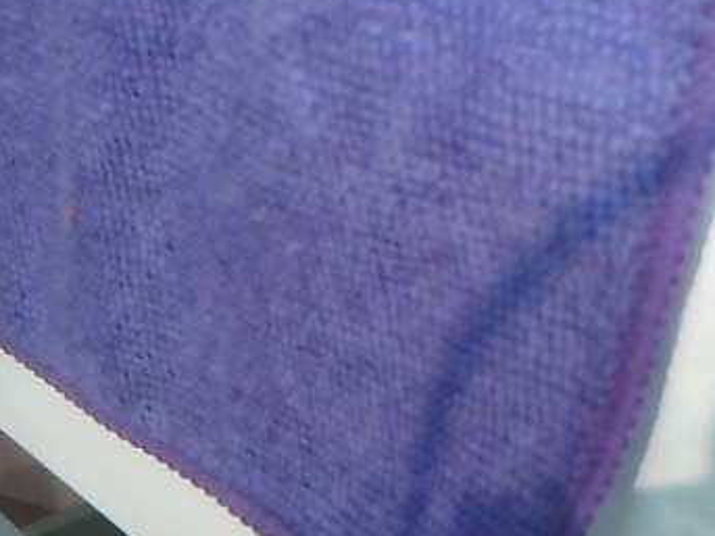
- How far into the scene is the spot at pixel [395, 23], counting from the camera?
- About 4 inches.
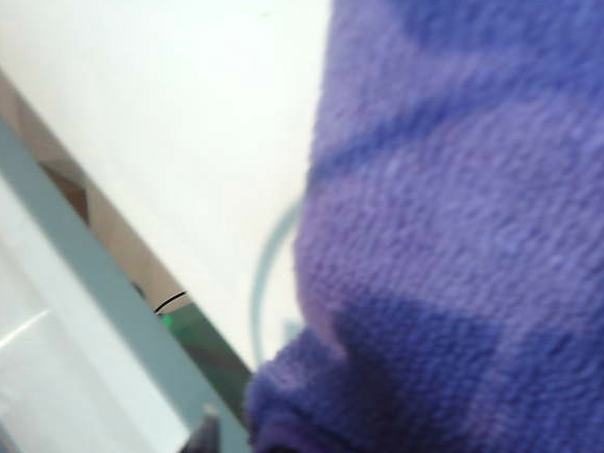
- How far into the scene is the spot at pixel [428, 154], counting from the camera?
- About 3 inches.
